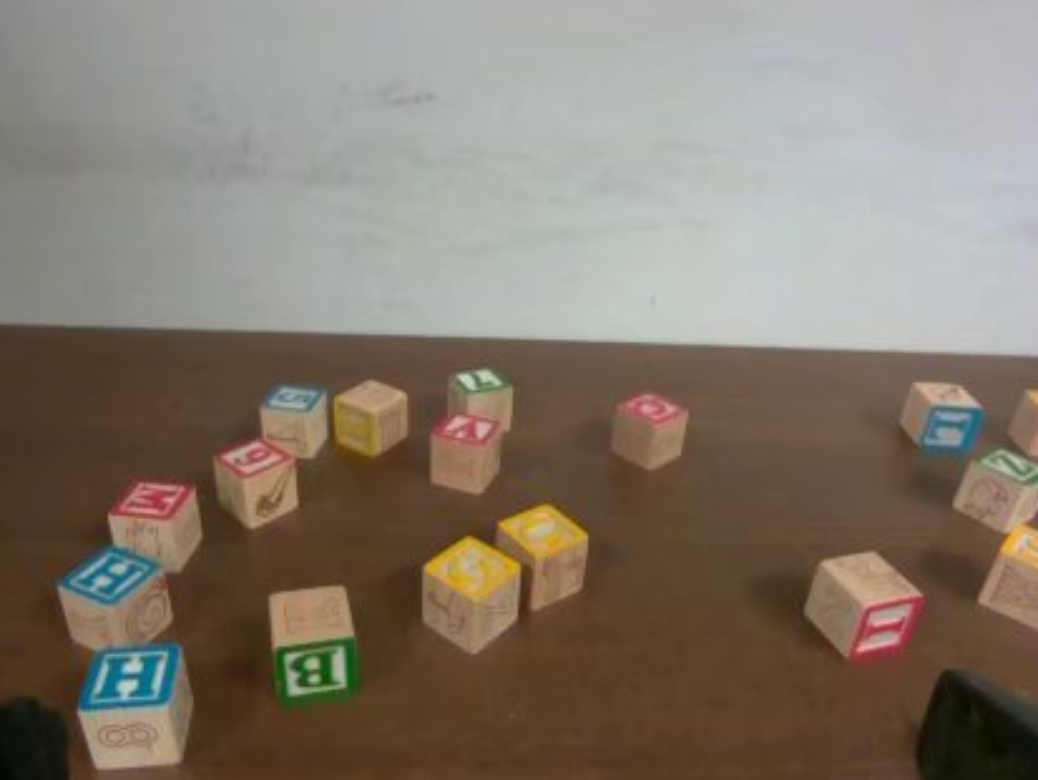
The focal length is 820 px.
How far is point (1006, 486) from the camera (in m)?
0.42
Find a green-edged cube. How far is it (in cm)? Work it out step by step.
Location: (312, 625)
Edge pixels: (306, 589), (320, 698)
Size in pixels = sqrt((320 - 306)^2 + (698 - 589)^2) = 110 px
Physical size ≈ 4.2 cm
Depth = focal length * physical size / size in pixels = 820 * 4.2 / 110 = 31.3 cm
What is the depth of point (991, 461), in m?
0.43
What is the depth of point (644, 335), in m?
0.62
